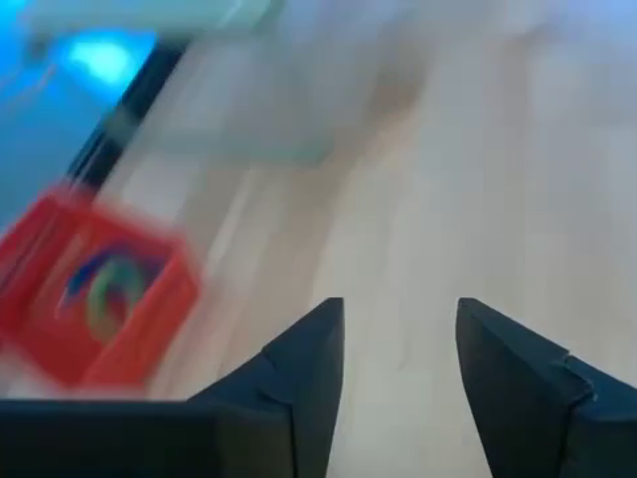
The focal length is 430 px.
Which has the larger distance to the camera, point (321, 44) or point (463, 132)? Point (321, 44) lies farther out.
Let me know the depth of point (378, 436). Estimated at 24.8 centimeters.
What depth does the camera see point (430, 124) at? 35.8 centimeters.
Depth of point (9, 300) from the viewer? Looks like 35.1 centimeters.
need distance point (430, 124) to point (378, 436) Somewhere around 24.7 centimeters.
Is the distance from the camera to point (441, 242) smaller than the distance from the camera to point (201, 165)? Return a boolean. True
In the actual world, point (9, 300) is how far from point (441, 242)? Around 33.1 centimeters, point to point.
